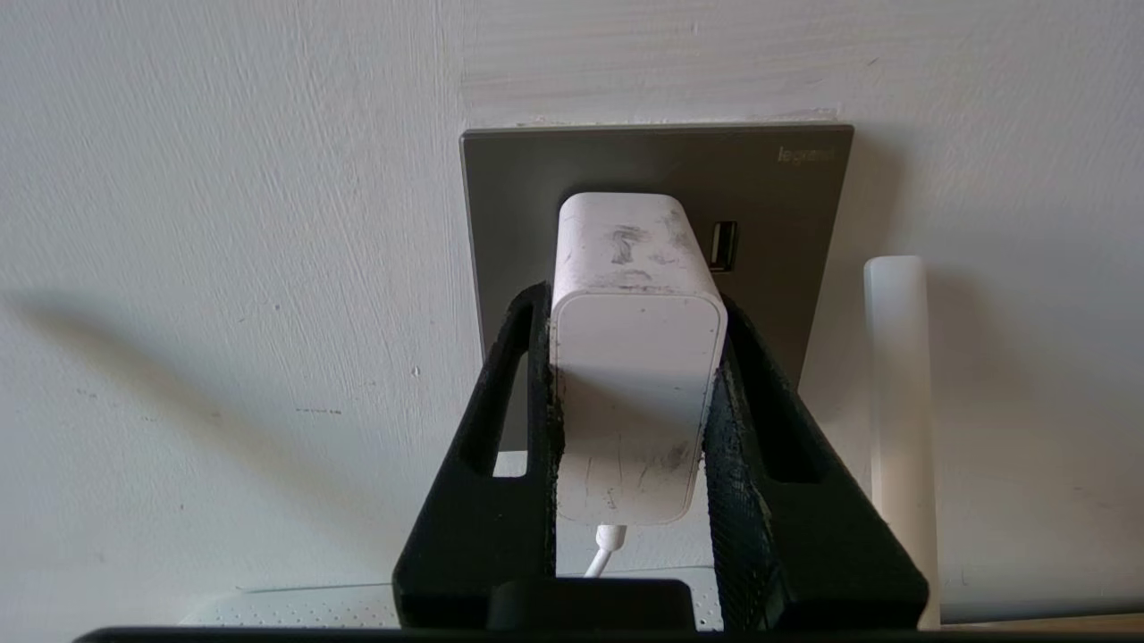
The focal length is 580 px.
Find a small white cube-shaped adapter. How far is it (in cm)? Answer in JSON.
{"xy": [637, 358], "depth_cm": 10.1}
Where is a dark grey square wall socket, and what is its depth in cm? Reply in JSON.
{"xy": [657, 170], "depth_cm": 12.9}
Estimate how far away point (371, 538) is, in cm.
19.5
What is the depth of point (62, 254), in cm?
14.5
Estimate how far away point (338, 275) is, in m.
0.148
